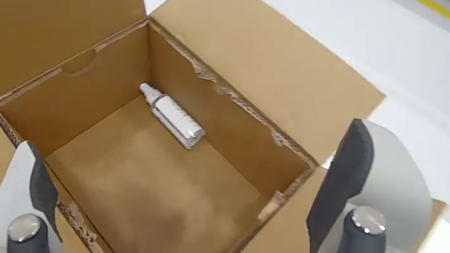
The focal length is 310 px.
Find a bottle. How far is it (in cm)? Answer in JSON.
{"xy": [174, 116], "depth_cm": 48.3}
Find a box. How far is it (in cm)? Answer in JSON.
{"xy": [72, 92], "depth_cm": 42.2}
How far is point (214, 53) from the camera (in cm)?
39.7
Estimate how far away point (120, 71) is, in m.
0.47
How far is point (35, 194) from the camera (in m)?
0.09
